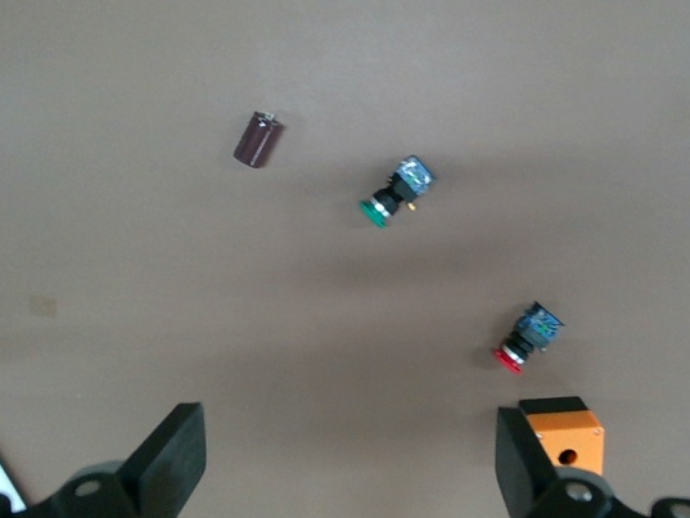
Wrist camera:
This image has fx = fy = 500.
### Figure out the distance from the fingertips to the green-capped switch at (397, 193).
14.2 inches

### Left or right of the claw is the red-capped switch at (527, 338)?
Right

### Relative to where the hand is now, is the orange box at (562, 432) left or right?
Right

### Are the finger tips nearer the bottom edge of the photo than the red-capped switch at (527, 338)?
Yes

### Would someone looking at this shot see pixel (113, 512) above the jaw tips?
No

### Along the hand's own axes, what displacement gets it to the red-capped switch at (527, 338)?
6.6 inches right / 3.8 inches down / 14.7 inches forward

